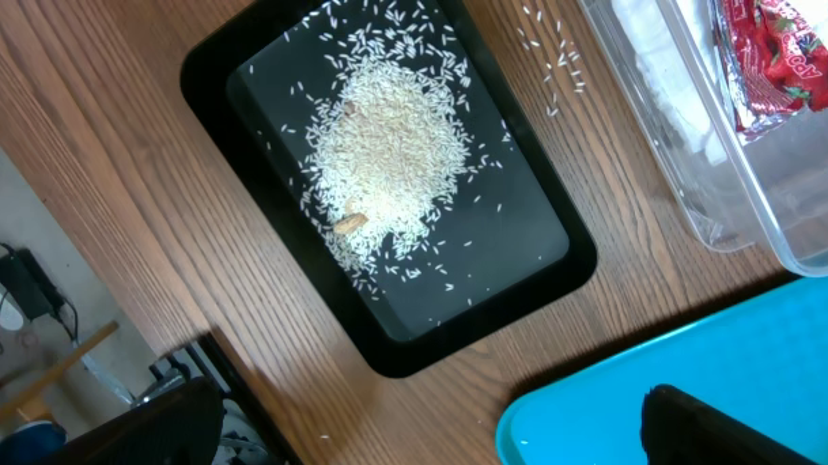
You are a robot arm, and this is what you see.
Q1. Which way is the teal tray at 768,359, left or right of the gripper jaws?
A1. Right.

Q2. From the tips of the fingers, how far is it to the black tray at 528,260 in metres? A rough figure will do.
A2. 0.26 m.

Q3. How far ahead of the fingertips, in the direction they point, is the teal tray at 768,359 in metres? A rough figure will do.
A3. 0.21 m.

